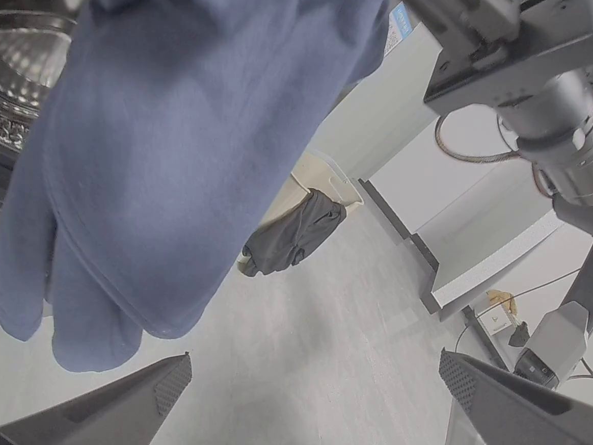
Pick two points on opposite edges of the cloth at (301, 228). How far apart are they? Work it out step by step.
Physical size ≈ 34.1 cm
Endpoints: (244, 273), (336, 202)
Size in the image = √((336 − 244)² + (273 − 202)²) = 116 px
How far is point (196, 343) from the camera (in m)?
0.559
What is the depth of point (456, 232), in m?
2.280
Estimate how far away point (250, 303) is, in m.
0.753
